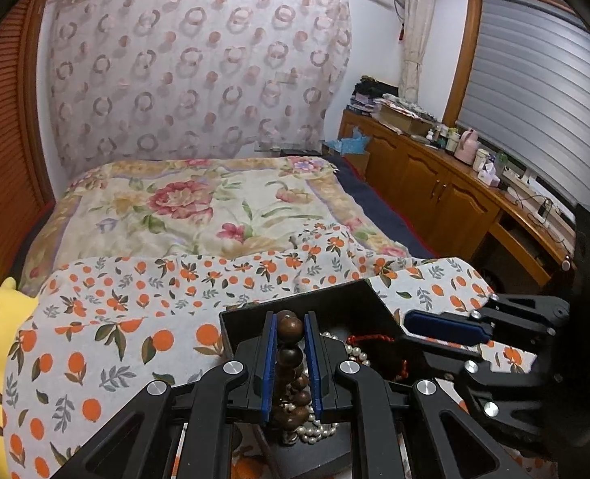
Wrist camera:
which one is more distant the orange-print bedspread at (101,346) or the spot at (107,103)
The spot at (107,103)

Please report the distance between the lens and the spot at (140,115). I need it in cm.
Around 136.0 cm

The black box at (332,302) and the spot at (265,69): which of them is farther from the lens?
The spot at (265,69)

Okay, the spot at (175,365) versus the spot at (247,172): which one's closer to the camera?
The spot at (175,365)

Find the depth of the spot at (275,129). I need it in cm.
Around 186.9 cm

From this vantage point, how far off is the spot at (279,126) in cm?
Around 186.8 cm

